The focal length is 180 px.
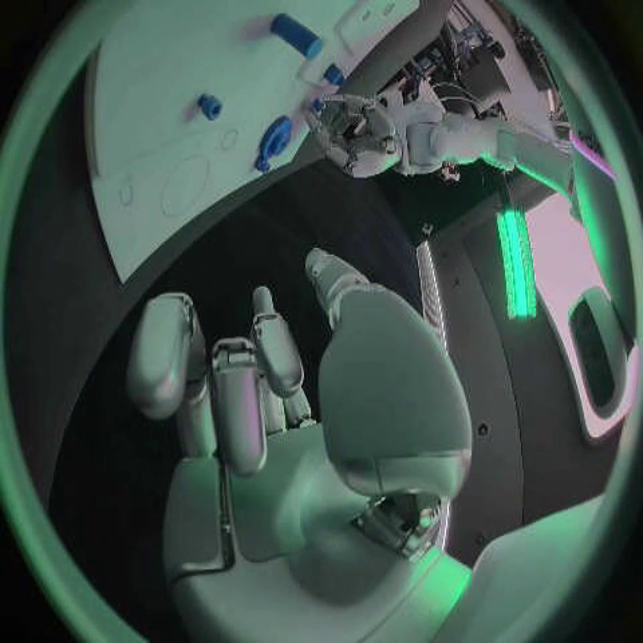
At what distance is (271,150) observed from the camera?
235 mm
